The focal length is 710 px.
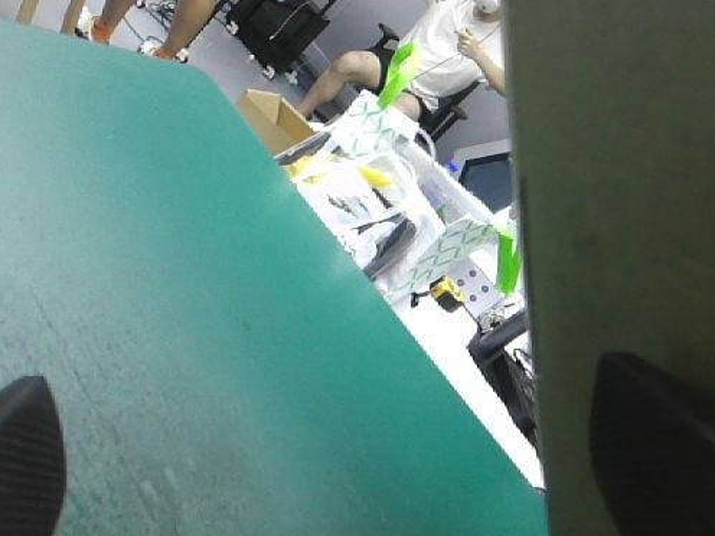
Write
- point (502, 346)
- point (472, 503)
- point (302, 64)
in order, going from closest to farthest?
1. point (472, 503)
2. point (502, 346)
3. point (302, 64)

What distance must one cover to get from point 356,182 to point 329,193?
5.4 centimetres

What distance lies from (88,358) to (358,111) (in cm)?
81.3

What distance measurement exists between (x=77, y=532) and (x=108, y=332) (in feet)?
0.465

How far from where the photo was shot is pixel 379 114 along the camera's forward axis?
1.166m

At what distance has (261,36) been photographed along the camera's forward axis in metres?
4.593

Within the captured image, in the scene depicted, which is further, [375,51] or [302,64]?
[302,64]

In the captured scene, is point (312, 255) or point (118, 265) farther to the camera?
point (312, 255)

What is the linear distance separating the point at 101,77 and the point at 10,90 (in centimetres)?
14.6

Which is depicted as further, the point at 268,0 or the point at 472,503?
the point at 268,0

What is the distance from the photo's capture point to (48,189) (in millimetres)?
515

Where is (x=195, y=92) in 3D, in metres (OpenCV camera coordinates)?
(-0.200, -0.217, 0.862)

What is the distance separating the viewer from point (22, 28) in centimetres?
63.8

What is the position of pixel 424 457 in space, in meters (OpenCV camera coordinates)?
(0.063, 0.180, 0.695)

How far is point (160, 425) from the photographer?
452 millimetres

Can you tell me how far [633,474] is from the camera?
11.0cm

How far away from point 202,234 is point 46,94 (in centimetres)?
18.0

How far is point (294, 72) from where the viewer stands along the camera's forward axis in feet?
16.078

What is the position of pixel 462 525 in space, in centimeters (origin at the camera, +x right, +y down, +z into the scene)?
(9.3, 23.2, 66.8)

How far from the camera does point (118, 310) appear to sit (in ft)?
1.604

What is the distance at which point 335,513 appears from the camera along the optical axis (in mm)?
533

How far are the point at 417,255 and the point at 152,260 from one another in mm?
531

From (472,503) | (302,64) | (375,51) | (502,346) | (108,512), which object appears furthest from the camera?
(302,64)
